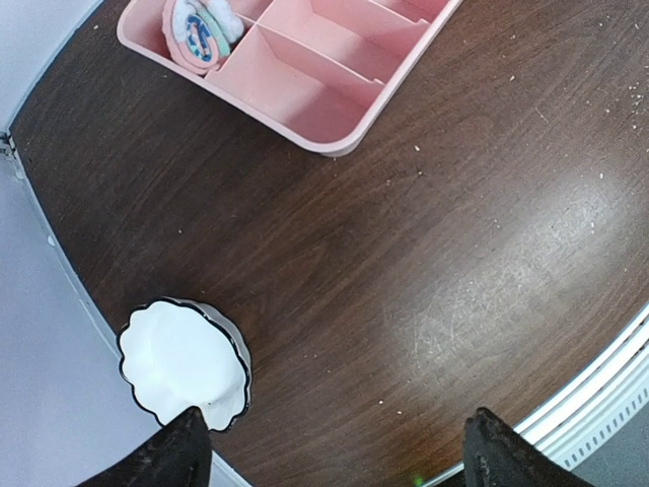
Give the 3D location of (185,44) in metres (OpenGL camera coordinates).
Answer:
(-0.104, 0.147, -0.193)

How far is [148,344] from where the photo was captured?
0.969 ft

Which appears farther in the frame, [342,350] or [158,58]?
[342,350]

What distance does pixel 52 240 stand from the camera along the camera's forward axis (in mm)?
342

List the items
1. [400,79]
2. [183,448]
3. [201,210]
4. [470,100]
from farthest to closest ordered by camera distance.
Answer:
[201,210] → [470,100] → [400,79] → [183,448]

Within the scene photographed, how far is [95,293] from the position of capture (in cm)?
32.7

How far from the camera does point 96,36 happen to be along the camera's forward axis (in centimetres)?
29.2

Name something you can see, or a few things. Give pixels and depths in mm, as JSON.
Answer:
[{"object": "small white scalloped bowl", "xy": [183, 360], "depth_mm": 309}, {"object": "pink patterned sock", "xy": [200, 30], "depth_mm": 199}]

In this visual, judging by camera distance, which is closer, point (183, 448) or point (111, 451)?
point (183, 448)

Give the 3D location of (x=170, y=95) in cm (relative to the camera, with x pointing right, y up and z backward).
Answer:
(-16.4, 15.9, -29.4)

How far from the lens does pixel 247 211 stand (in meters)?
0.30

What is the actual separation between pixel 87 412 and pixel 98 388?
0.04 meters

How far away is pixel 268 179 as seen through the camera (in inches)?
11.61

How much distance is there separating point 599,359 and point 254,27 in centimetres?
45.7

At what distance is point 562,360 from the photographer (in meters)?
0.29

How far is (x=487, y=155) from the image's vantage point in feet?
0.90

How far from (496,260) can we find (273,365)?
0.757ft

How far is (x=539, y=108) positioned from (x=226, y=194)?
308 millimetres
